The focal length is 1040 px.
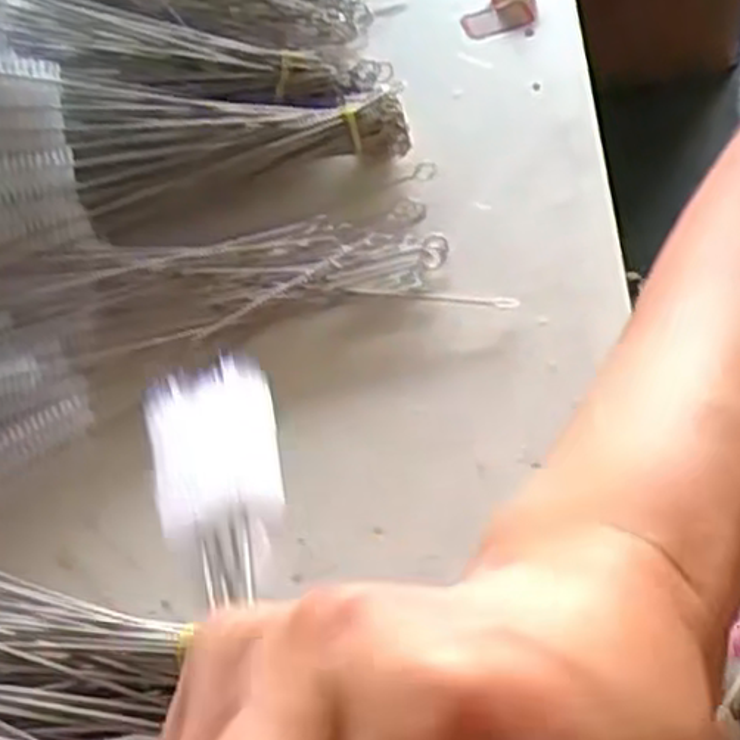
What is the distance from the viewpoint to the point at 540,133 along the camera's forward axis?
49.9cm

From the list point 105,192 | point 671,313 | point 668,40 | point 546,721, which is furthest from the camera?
point 668,40

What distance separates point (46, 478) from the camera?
398 mm

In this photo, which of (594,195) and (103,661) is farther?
(594,195)

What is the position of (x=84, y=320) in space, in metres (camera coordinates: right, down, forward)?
(-0.116, -0.020, 0.425)

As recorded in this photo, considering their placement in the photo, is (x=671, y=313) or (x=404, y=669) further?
(x=671, y=313)

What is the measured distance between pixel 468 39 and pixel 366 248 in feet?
0.532

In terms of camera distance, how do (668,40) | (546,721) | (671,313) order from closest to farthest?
(546,721), (671,313), (668,40)

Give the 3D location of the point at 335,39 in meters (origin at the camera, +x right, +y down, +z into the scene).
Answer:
(-0.018, -0.174, 0.554)

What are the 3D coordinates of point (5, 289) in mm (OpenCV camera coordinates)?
(-148, -32, 420)

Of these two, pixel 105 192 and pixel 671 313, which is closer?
pixel 671 313

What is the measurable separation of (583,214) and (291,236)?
0.129 meters

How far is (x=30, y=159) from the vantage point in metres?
0.424

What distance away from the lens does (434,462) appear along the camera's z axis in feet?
1.273

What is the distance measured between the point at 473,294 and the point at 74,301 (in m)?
0.164

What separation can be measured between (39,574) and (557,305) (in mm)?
229

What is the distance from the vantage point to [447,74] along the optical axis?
1.723 ft

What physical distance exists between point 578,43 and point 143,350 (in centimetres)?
27.7

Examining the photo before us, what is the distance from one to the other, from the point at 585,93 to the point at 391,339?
0.579 ft

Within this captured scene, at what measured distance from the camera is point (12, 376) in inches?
15.89

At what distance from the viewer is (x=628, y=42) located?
4.964 feet

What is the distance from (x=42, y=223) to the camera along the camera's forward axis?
0.431 meters

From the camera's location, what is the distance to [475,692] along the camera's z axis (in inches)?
4.87
